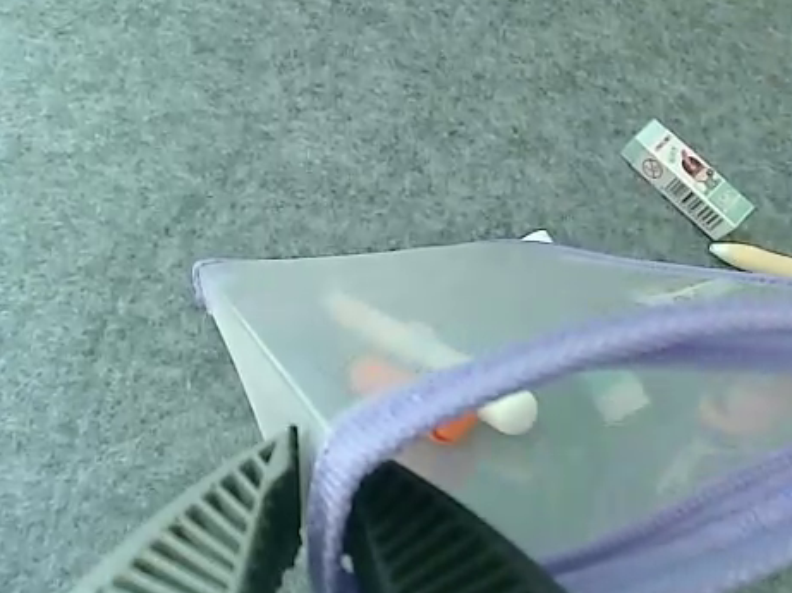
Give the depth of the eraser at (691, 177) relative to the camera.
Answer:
353 millimetres
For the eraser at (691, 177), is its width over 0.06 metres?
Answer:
no
